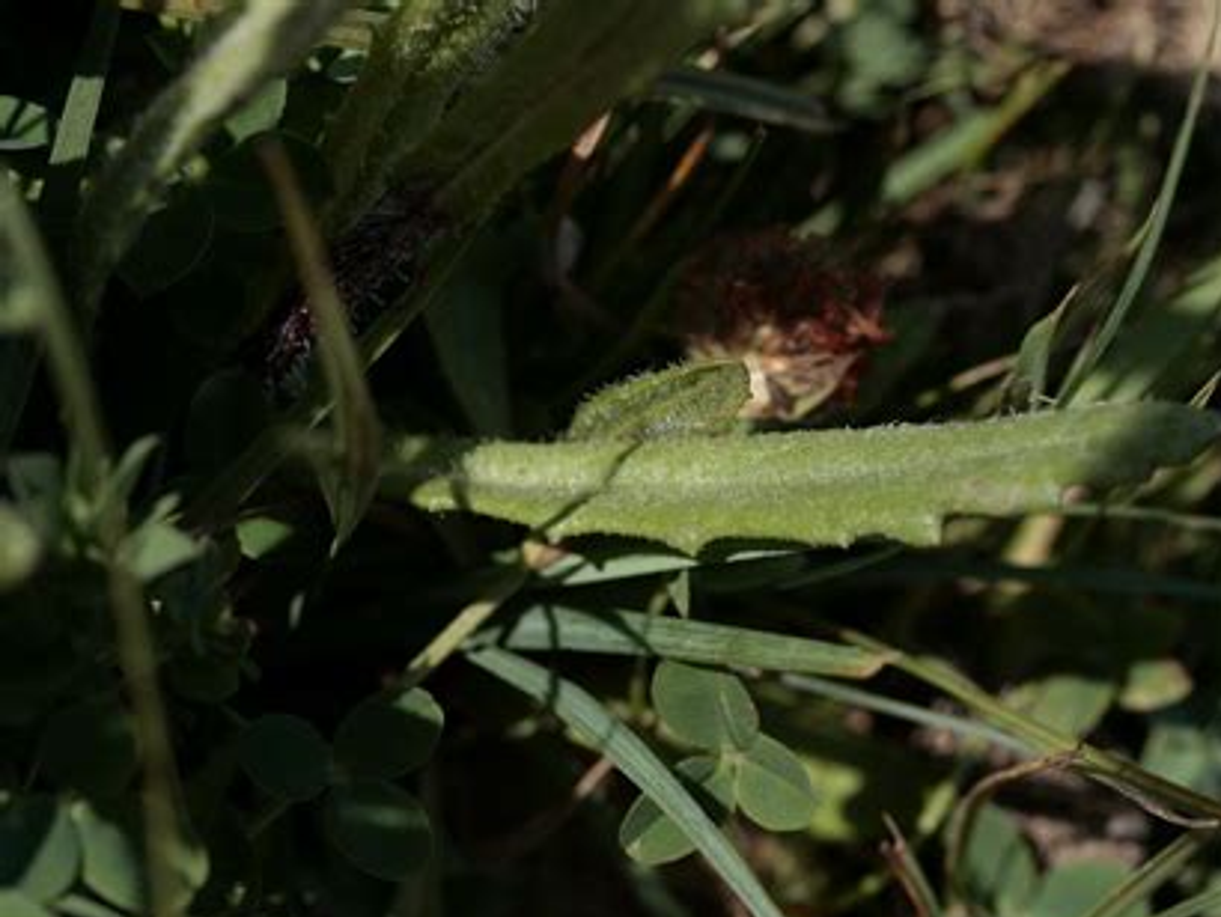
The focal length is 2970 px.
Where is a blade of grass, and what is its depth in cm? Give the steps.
Pixel: (332, 358)
Endpoints: (278, 147), (361, 519)
Apparent size = sqrt((361 - 278)**2 + (519 - 147)**2) = 381 px
Actual size ~ 2.6 cm
Depth = focal length * actual size / apparent size = 2970 * 2.6 / 381 = 20.3 cm
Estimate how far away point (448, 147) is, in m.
0.228
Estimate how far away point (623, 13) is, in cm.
21.0
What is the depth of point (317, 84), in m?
0.242
